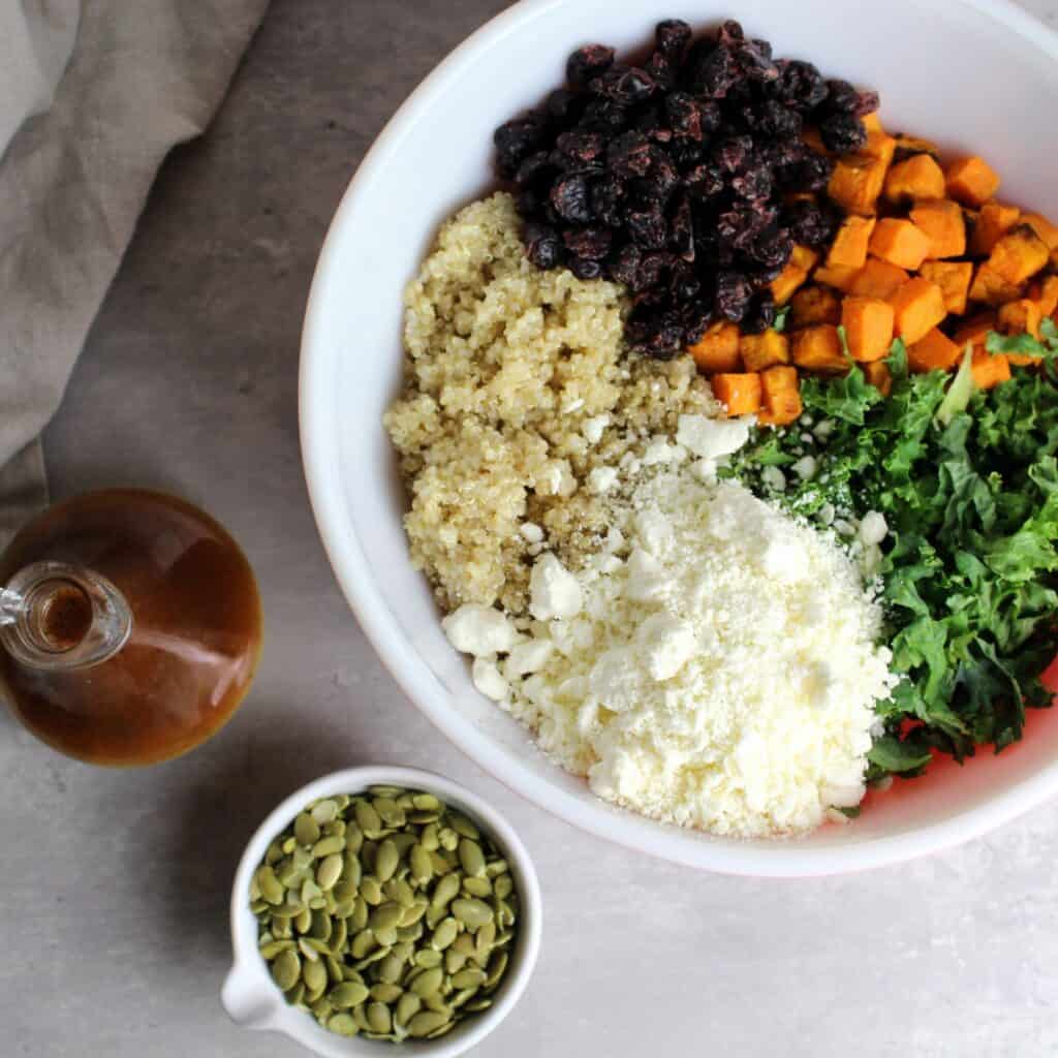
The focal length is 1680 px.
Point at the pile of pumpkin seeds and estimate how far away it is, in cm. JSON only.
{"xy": [385, 915], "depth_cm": 53.0}
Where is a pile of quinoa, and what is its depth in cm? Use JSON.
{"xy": [518, 409], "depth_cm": 49.0}
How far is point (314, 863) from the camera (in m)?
0.533
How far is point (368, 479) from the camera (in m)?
0.498
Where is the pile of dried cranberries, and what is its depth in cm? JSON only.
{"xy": [682, 176], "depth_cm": 48.6}
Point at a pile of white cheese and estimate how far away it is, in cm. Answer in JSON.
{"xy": [695, 654], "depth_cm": 47.1}
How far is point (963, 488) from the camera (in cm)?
49.9
